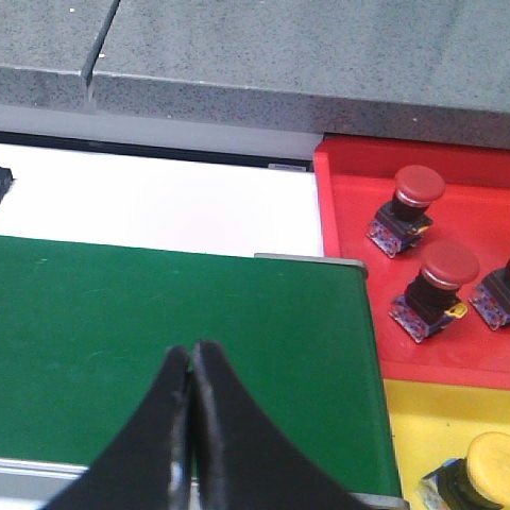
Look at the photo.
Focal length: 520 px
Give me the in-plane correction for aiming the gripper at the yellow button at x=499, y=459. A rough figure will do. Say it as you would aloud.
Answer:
Right by one hundred fifty-seven millimetres; down by one hundred thirty millimetres
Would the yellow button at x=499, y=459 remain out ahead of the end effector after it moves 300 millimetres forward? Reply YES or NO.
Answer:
NO
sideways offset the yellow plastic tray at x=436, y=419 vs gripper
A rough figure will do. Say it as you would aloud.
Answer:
Right by one hundred sixty-six millimetres
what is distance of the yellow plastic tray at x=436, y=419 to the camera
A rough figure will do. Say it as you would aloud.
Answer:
Three hundred sixty-three millimetres
